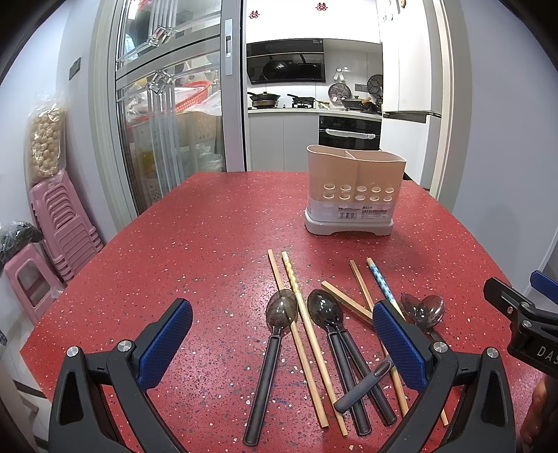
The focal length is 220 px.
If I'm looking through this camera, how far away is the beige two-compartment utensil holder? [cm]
30.1 centimeters
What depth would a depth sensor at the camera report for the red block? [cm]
I can't tell, because I don't see any red block.
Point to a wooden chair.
The camera can't see the wooden chair from here.
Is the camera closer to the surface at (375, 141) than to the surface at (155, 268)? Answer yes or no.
No
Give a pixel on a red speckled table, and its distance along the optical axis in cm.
(195, 244), 32.8 centimeters
